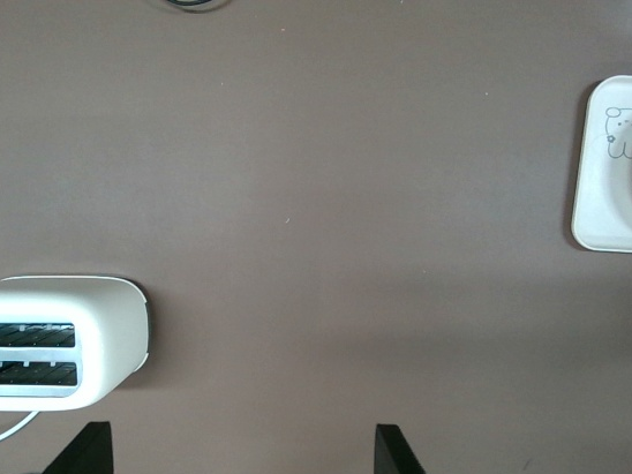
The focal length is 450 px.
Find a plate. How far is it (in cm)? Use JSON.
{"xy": [604, 212], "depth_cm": 58.2}
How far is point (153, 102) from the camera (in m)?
0.587
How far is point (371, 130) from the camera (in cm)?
58.4
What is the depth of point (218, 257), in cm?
60.7
